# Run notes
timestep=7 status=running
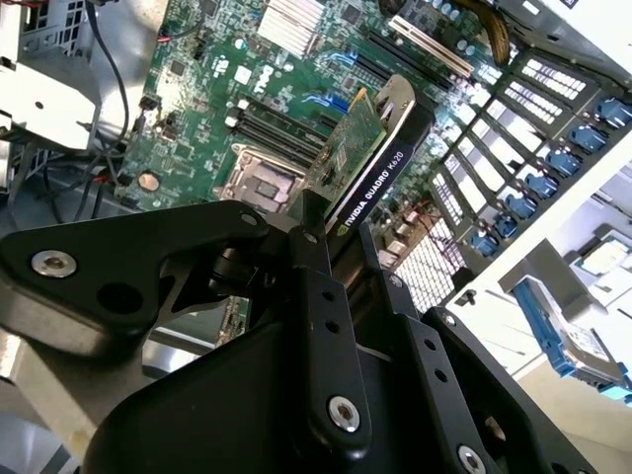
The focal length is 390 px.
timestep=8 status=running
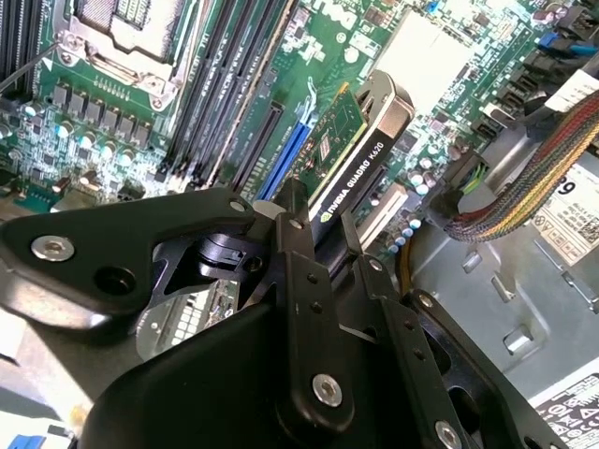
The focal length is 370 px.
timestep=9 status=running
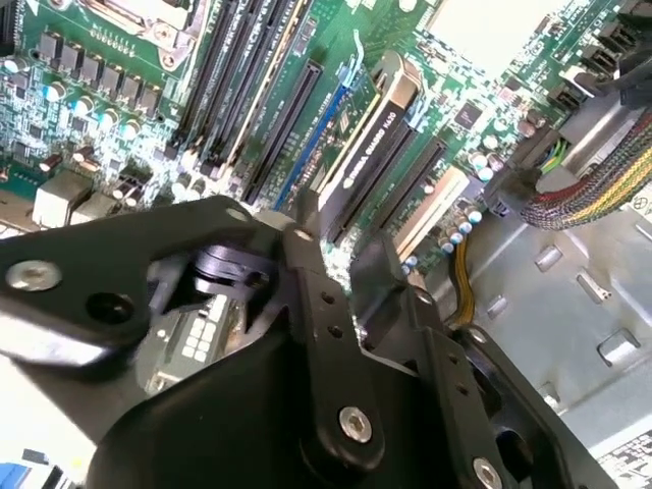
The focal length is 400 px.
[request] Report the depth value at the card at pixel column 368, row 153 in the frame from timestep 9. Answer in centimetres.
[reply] 16
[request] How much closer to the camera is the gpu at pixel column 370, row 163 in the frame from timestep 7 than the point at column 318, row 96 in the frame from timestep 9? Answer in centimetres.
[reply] 9
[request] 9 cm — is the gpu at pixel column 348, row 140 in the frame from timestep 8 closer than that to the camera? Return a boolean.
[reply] false
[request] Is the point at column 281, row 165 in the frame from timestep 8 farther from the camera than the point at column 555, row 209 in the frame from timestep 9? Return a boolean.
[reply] true
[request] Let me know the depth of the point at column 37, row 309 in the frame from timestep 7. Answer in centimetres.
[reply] 6
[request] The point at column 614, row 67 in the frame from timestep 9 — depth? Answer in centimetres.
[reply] 20
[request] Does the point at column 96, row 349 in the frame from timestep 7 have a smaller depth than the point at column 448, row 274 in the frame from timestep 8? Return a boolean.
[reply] true
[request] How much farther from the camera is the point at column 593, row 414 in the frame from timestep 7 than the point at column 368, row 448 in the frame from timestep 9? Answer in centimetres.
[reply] 225
